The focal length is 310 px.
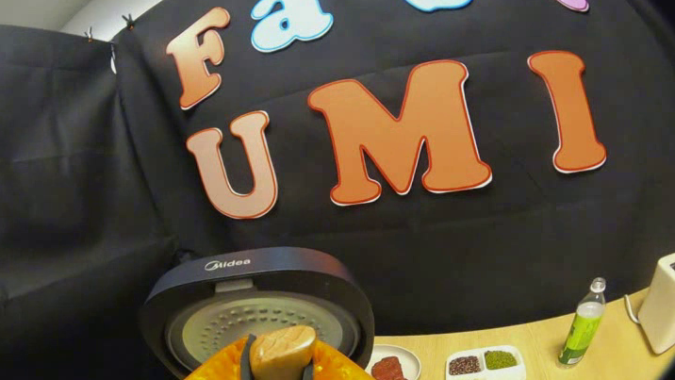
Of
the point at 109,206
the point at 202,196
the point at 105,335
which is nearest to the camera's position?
the point at 105,335

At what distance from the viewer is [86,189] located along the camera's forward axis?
2.240 feet

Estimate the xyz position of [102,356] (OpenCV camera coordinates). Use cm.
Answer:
(-62.8, 54.1, 52.5)

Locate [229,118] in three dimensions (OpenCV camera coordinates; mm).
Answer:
(-300, -236, 799)

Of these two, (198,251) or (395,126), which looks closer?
(395,126)

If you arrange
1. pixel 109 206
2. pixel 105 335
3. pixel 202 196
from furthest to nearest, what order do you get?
pixel 202 196, pixel 109 206, pixel 105 335

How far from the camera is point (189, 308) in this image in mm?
205

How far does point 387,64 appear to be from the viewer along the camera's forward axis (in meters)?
0.64

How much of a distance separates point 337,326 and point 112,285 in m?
0.78

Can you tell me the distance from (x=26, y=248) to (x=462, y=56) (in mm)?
1187

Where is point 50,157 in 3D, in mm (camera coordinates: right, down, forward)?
(-817, -123, 574)

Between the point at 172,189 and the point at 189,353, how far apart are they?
2.741ft

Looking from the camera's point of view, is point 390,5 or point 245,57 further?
point 245,57

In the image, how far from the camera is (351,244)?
74.8cm

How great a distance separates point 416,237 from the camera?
69.1cm

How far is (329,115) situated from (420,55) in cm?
27.9

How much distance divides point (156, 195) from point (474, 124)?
1021 millimetres

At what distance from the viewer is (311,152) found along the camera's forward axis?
739 millimetres

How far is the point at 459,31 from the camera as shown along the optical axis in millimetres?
576

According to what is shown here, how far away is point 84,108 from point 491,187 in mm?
1247

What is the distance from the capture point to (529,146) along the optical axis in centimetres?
57.6

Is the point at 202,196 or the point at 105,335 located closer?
the point at 105,335

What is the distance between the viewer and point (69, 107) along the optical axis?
0.67 metres
